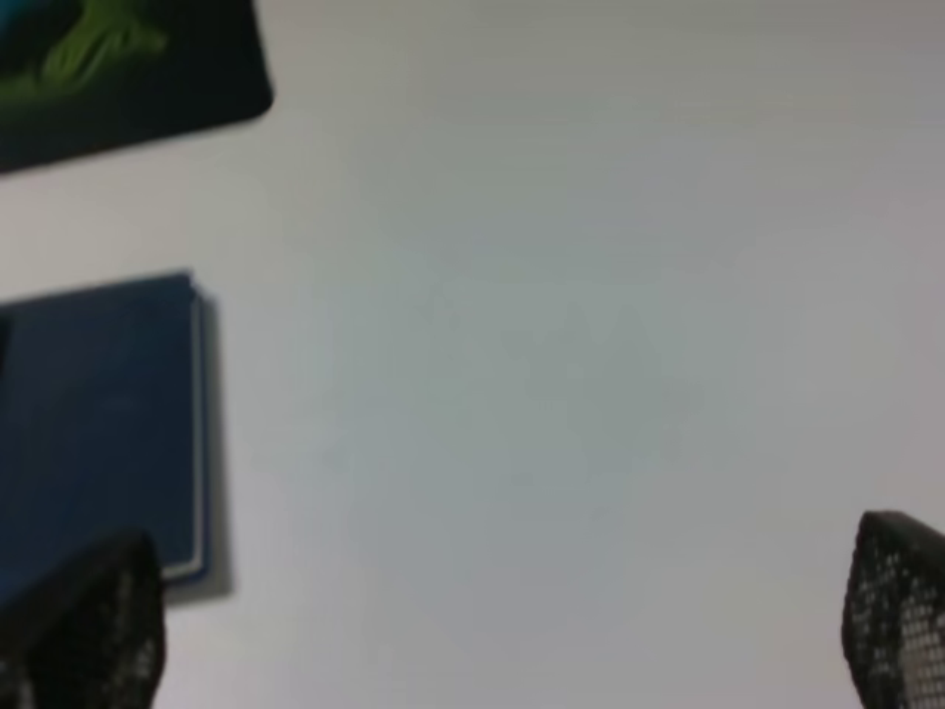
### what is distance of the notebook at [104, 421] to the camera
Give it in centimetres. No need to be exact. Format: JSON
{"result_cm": 40}

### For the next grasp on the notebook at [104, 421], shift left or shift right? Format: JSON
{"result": "left"}

